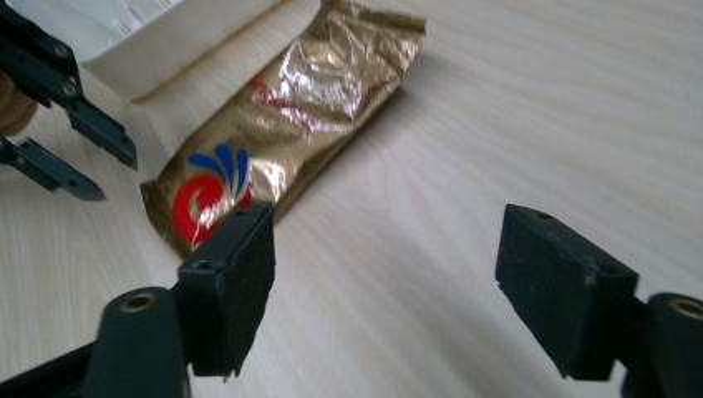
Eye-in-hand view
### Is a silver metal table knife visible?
No.

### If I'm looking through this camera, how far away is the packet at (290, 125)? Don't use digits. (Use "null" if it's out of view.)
Eight inches.

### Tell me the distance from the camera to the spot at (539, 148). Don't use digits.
Seven inches.

